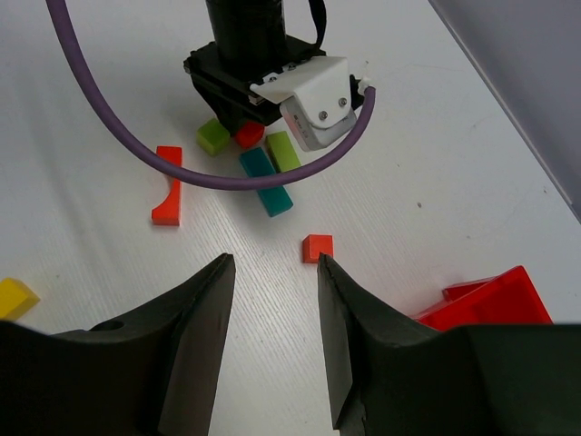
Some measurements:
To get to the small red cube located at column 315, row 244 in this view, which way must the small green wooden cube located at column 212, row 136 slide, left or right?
Right
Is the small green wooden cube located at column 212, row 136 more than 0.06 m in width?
Nope
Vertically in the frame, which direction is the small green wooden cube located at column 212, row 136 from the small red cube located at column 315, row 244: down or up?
Up
